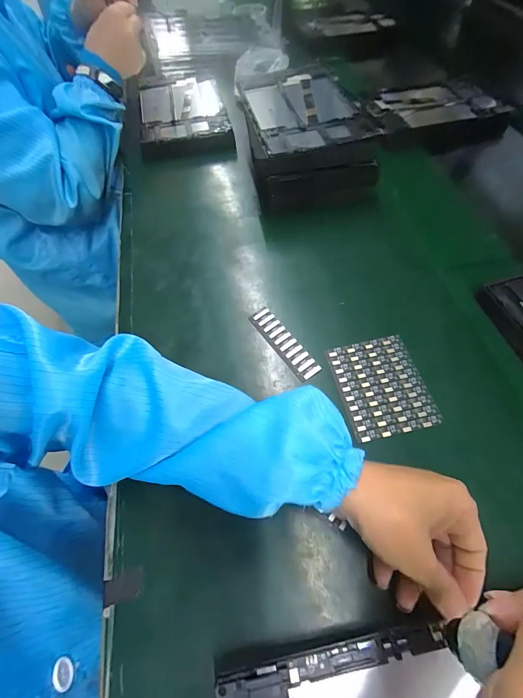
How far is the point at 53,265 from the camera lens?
594 mm

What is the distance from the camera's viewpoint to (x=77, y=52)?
56.3cm

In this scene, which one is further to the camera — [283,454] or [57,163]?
[57,163]

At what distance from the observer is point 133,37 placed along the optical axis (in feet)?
1.594

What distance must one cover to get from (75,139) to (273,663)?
2.095 feet

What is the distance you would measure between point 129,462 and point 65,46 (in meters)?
0.749

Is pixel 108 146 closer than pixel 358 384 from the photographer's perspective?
No

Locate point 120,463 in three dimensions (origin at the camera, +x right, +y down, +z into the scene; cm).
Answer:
(-10.8, 8.8, 24.8)

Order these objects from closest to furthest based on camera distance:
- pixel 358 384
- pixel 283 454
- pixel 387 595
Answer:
pixel 283 454 < pixel 387 595 < pixel 358 384

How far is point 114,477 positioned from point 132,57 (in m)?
0.628

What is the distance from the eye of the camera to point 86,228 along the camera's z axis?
1.856ft

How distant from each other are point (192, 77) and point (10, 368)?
2.159 ft

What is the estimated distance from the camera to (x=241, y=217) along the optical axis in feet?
1.500

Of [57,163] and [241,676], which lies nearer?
[241,676]

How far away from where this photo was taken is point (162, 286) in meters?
0.399

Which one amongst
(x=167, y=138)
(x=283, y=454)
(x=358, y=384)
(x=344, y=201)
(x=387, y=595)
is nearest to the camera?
(x=283, y=454)

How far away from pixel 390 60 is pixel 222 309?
940 millimetres

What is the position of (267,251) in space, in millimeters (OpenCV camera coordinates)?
(7, -125, 417)

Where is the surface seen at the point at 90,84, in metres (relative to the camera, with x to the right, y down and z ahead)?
(-0.247, -0.380, 0.467)

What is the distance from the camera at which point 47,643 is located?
0.232m

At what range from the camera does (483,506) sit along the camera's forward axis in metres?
0.270

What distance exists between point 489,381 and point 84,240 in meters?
0.654

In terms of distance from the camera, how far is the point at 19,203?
1.552ft
